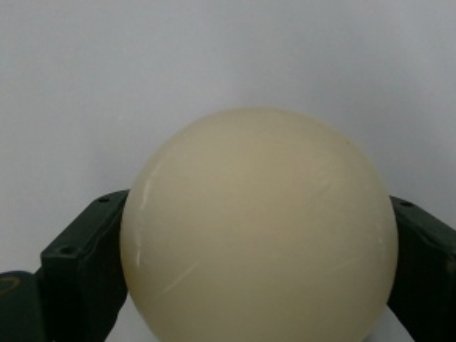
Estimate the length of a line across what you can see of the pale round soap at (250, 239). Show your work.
Real size ≈ 5.9 cm
Edge pixels: (121, 239), (396, 239)
Size in the image = 396 - 121 = 275 px
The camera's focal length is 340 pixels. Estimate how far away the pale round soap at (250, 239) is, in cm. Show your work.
Distance from the camera = focal length · real size / size in the image = 340 · 5.9 / 275 = 7.3 cm
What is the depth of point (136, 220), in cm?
7.2
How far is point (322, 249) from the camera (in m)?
0.079
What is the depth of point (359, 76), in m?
0.113
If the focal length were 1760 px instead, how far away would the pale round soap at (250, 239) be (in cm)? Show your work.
Distance from the camera = focal length · real size / size in the image = 1760 · 5.9 / 275 = 37.8 cm
